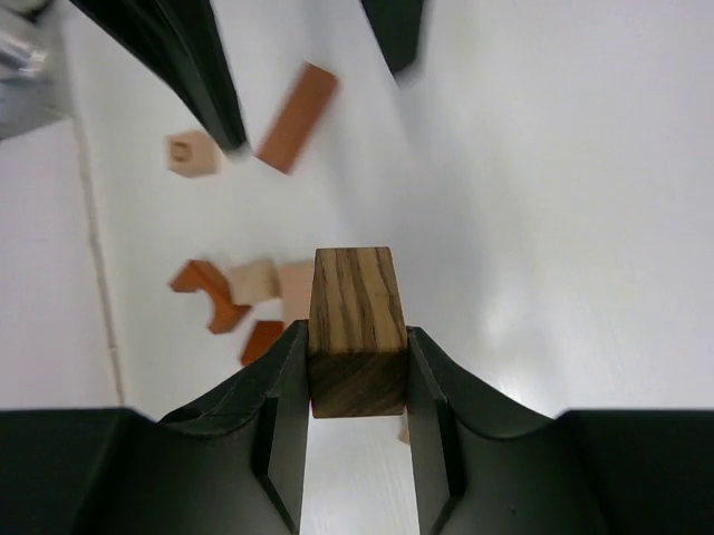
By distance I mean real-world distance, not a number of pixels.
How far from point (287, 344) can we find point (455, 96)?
293mm

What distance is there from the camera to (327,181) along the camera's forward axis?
36.5 centimetres

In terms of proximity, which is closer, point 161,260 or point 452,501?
point 452,501

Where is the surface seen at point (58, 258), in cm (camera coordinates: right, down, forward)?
(-29.0, -1.4, 41.0)

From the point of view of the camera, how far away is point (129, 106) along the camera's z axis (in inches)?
16.04

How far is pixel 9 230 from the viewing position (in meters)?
0.423

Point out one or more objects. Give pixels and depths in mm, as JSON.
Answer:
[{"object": "striped wooden block", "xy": [356, 295], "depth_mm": 146}]

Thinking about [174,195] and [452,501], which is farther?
[174,195]

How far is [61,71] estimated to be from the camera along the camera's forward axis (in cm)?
42.6

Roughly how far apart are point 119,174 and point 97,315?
13.3 cm

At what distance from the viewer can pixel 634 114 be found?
31.9 centimetres

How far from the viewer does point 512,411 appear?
75mm

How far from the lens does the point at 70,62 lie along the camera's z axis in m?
0.424

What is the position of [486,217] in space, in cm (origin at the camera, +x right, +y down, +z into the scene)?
(9.3, -4.2, 33.7)

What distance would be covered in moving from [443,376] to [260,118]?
0.342 metres

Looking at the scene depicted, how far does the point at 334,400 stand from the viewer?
133mm

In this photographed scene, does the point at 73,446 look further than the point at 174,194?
No

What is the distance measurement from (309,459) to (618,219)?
30.1 centimetres
